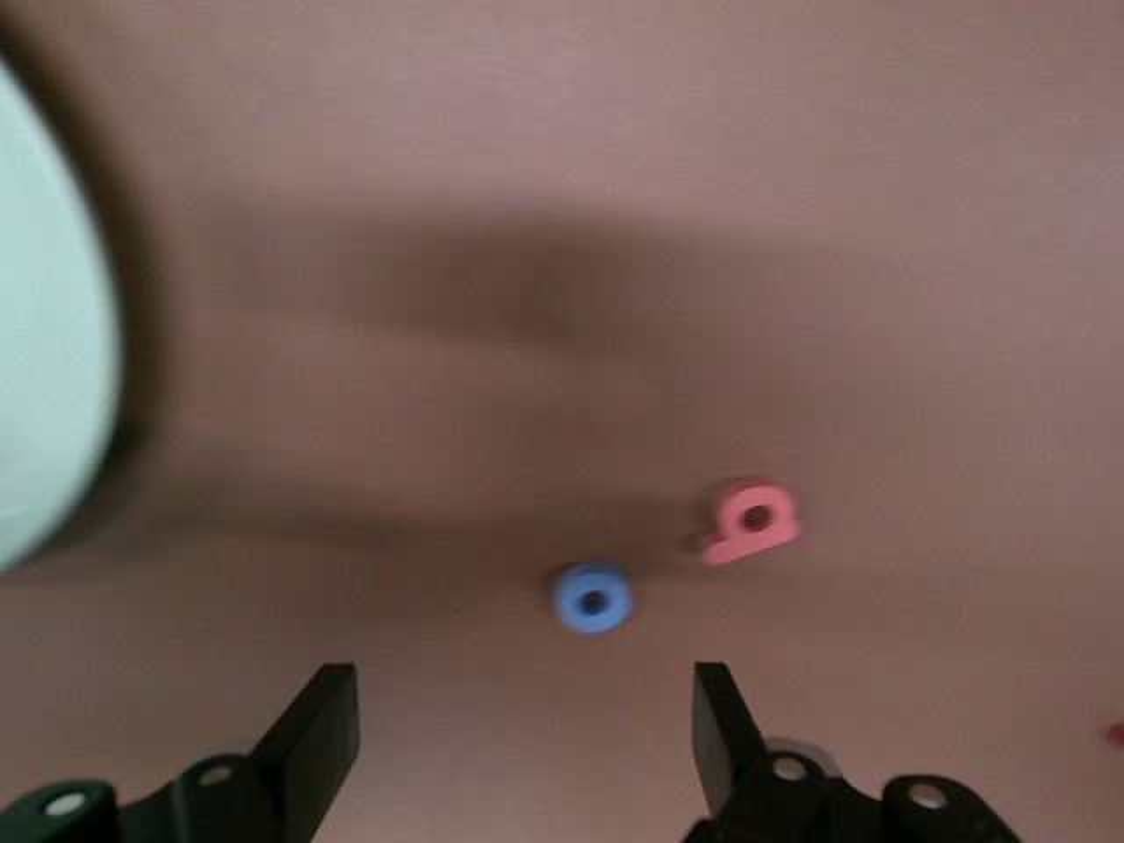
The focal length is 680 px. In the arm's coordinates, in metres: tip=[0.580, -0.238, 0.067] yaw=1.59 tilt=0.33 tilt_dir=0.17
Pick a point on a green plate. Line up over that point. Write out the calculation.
Green plate: at (60, 332)
Where the gripper would land: (525, 525)
Gap right in the image ~ -0.125 m
Gap up in the image ~ 0.074 m
Image right, in the arm's axes = (cos(yaw), sin(yaw)) = (cos(1.59), sin(1.59)) = (-0.019, 1.000)
Image up, in the arm's axes = (-sin(yaw), cos(yaw)) = (-1.000, -0.019)
Move = gap right * image right + gap up * image up = -0.125 * (-0.019, 1.000) + 0.074 * (-1.000, -0.019) = (-0.072, -0.126) m
Goal = tip + move = (0.580, -0.238) + (-0.072, -0.126) = (0.508, -0.364) m
Length of the move = sqrt((-0.072)**2 + (-0.126)**2) = 0.145 m
Lined up already (within 0.02 m)? 0.145 >= 0.02, so no
